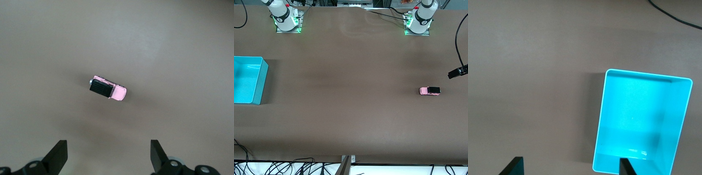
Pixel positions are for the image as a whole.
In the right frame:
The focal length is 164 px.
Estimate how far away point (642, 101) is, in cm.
53.4
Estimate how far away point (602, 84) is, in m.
0.536
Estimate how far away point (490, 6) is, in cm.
51.6
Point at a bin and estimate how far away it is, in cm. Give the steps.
Location: (675, 126)
Opposite edges: (599, 119), (681, 130)
Size in the image = sqrt((681 - 599)^2 + (130 - 119)^2) = 83 px
Actual size ≈ 24.3 cm
Distance = focal length * actual size / size in the image = 164 * 24.3 / 83 = 48.0 cm
